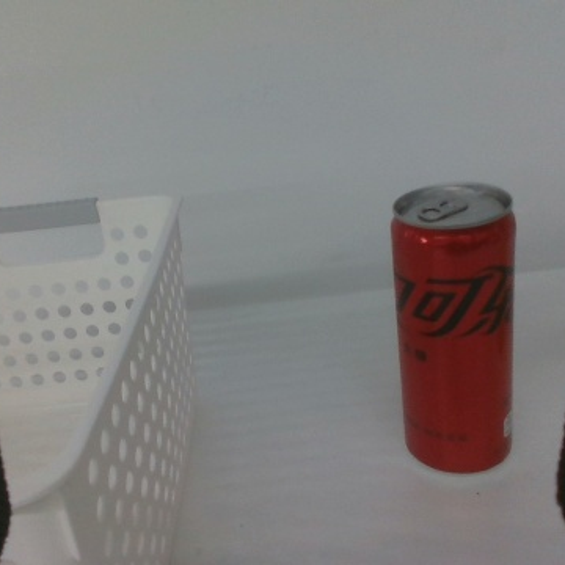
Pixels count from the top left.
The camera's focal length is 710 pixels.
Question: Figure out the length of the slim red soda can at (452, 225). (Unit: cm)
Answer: ~15.0 cm

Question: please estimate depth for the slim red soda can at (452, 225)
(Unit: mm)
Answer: ~311 mm

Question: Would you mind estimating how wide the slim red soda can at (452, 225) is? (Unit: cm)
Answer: ~5.2 cm

